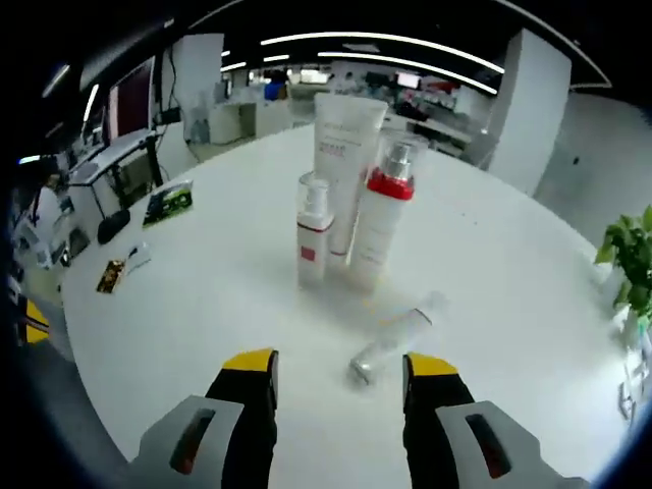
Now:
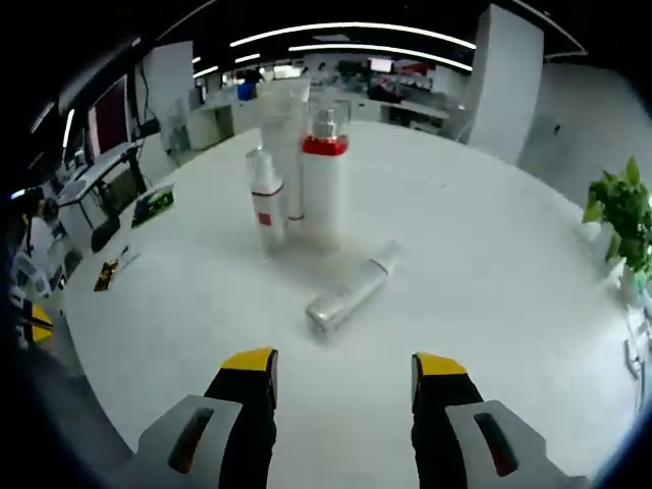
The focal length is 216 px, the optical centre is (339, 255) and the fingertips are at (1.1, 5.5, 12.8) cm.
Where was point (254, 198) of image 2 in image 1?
[299, 229]
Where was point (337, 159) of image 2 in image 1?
[403, 203]
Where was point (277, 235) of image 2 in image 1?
[317, 271]
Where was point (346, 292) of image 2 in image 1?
[392, 345]
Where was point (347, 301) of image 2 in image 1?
[391, 352]
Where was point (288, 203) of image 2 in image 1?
[335, 237]
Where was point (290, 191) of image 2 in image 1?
[340, 225]
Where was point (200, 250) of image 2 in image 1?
[222, 268]
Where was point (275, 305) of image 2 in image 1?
[311, 348]
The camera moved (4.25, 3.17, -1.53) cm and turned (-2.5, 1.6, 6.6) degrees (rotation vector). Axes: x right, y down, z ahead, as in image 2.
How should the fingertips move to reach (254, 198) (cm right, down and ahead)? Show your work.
Same point in image 1: (299, 229)
Lens distortion: too large to triangulate
Depth by eye ~ 19.8 cm
Right of the camera ~ -8.6 cm
Down from the camera ~ -5.7 cm
Offset = (right, down, depth) - fingertips = (-8.6, -5.7, 19.8) - (1.1, 5.5, 12.8) = (-9.7, -11.2, 7.0) cm
Between the fingers? no
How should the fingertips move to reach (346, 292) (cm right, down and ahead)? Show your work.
Same point in image 1: (392, 345)
Lens distortion: too large to triangulate
Depth by eye ~ 18.3 cm
Right of the camera = (x - centre x) * depth / focal length = (346 - 339) * 18.3 / 216 = 0.6 cm
Down from the camera = (y - centre y) * depth / focal length = (292 - 255) * 18.3 / 216 = 3.1 cm
Offset = (right, down, depth) - fingertips = (0.6, 3.1, 18.3) - (1.1, 5.5, 12.8) = (-0.5, -2.4, 5.5) cm
Between the fingers? no
